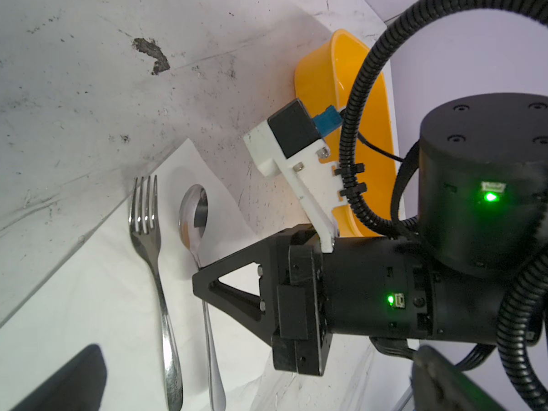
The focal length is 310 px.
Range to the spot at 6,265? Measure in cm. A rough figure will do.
17 cm
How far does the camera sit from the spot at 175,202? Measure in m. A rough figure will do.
0.25 m
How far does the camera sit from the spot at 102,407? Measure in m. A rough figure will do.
0.20 m
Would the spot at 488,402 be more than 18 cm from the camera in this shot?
no
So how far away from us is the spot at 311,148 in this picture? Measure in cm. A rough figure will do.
19 cm
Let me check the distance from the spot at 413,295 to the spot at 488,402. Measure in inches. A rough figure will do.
4 in
